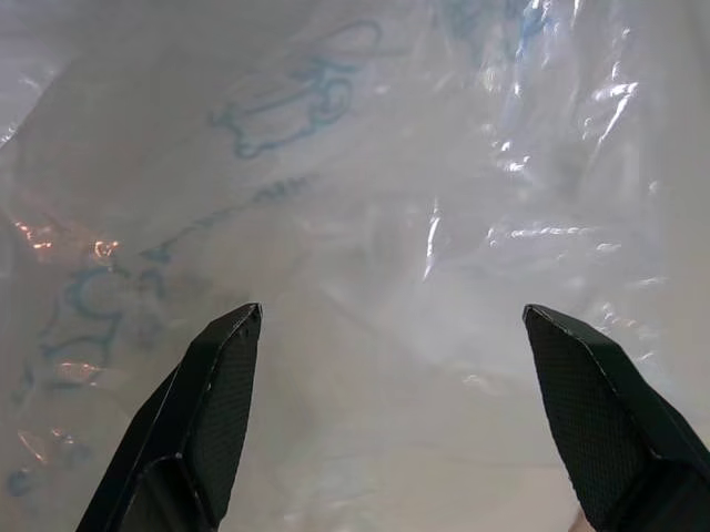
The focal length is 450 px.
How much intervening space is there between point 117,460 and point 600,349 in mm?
83

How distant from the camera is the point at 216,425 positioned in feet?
0.253

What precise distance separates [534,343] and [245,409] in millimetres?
71

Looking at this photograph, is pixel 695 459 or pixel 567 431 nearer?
pixel 695 459

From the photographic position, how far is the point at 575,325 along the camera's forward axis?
98mm

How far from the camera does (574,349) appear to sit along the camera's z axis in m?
0.086

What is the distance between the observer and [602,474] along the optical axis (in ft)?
0.255

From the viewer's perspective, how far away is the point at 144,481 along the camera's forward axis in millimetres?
63

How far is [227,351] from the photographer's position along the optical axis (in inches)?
3.36

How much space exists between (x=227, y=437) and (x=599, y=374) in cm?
6.7

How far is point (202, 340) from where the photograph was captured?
8.8 cm

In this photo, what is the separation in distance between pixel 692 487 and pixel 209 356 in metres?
0.078

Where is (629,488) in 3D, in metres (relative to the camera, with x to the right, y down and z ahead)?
(0.044, 0.036, 0.071)

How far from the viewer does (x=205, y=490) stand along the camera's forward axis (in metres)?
0.072

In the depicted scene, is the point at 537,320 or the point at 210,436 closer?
the point at 210,436

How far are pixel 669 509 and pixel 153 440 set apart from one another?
0.257 ft

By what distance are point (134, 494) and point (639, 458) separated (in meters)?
0.072

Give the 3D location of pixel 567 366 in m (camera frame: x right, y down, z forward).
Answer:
(0.042, 0.021, 0.088)

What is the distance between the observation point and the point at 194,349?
8.5cm

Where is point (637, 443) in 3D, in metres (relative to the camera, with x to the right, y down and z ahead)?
(0.042, 0.027, 0.066)
